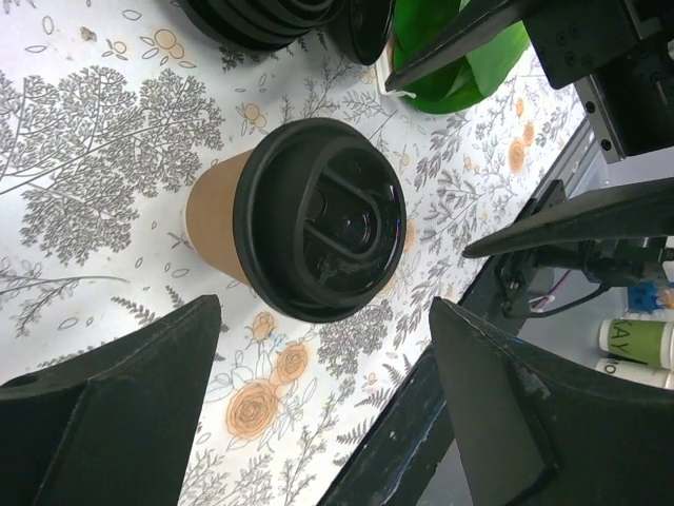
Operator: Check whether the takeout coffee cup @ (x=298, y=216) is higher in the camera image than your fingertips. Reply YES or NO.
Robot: YES
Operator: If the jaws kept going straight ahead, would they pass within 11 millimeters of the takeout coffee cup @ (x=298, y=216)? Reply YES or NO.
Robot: NO
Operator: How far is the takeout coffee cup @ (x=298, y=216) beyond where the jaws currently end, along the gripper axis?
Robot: 22 millimeters
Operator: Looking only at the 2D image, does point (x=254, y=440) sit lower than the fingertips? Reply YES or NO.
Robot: YES
